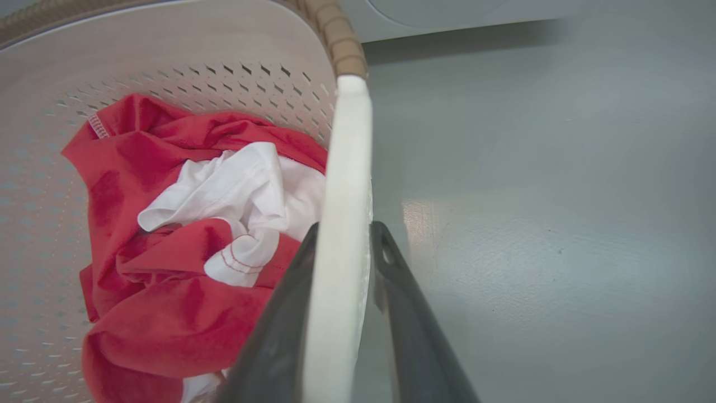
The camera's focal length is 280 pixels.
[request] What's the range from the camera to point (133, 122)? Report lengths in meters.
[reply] 0.195
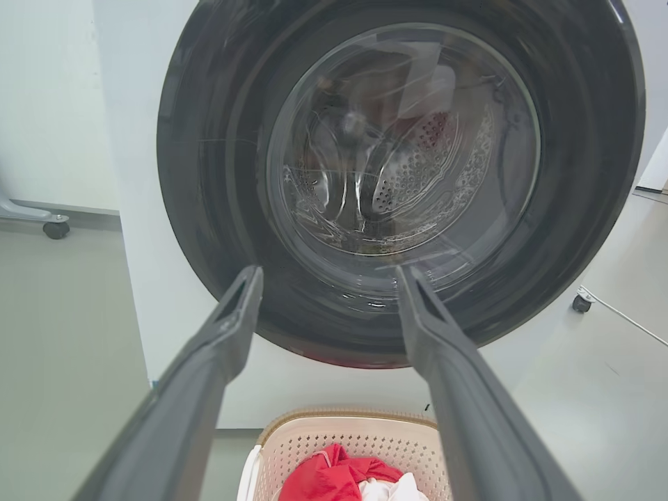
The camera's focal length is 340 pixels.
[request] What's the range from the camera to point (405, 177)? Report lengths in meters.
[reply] 0.412
